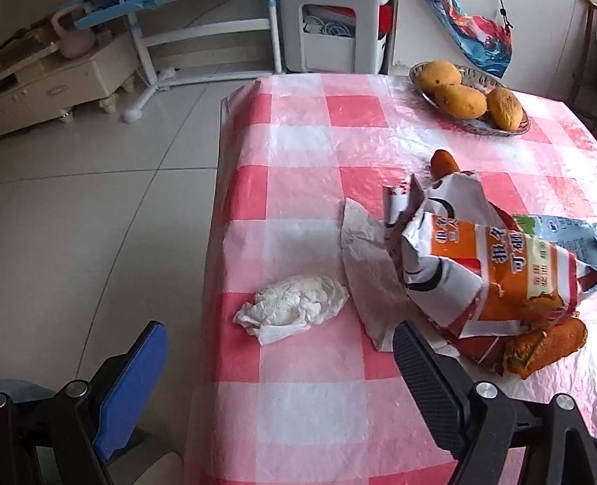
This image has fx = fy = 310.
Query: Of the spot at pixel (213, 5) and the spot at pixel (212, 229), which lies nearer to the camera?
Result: spot at pixel (212, 229)
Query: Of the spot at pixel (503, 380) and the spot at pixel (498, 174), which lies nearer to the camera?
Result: spot at pixel (503, 380)
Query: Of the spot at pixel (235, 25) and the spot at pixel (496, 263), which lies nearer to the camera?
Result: spot at pixel (496, 263)
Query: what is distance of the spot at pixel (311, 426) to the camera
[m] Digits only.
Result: 0.136
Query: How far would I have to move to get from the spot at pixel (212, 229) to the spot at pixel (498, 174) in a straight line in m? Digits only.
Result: 0.251
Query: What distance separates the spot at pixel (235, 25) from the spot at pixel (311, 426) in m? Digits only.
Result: 1.259
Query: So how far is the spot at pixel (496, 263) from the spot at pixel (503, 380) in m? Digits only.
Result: 0.073
